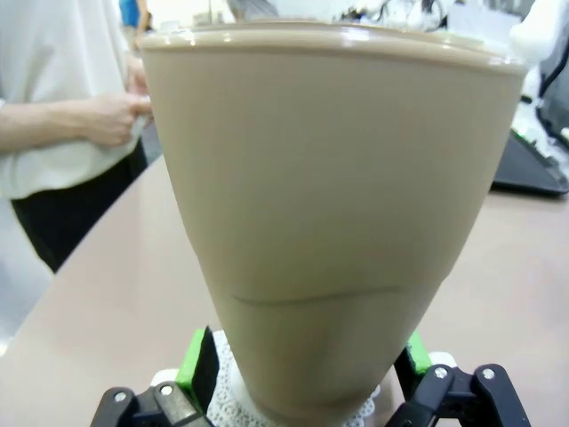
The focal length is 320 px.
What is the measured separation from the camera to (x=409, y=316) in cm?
8.1

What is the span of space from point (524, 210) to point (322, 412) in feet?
1.046

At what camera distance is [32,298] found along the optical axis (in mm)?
1207

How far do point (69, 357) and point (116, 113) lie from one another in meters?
0.369

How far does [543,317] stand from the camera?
0.175 meters

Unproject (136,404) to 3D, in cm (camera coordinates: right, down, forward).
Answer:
(-4.6, 5.7, 8.2)

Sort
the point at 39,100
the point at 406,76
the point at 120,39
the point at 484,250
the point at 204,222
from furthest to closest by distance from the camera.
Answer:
the point at 120,39 → the point at 39,100 → the point at 484,250 → the point at 204,222 → the point at 406,76

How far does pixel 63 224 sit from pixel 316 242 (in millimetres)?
551

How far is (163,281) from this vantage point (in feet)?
0.703

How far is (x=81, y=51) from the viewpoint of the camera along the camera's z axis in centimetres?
38.7

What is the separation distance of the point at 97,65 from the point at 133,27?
293.6cm

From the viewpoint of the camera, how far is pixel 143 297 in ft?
0.661

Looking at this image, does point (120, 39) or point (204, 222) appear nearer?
point (204, 222)

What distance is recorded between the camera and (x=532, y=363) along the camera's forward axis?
0.485ft

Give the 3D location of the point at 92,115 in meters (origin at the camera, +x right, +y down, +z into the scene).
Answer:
(-0.276, -0.150, 0.394)

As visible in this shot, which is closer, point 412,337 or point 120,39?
point 412,337

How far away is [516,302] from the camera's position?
18.9 centimetres

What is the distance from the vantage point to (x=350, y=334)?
0.255 feet

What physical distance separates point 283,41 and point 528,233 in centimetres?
32.4

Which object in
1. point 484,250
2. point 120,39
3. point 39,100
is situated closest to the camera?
point 484,250

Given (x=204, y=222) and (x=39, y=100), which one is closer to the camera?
(x=204, y=222)

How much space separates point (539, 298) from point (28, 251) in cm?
210.4

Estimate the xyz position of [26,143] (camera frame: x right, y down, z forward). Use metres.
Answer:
(-0.371, -0.109, 0.353)
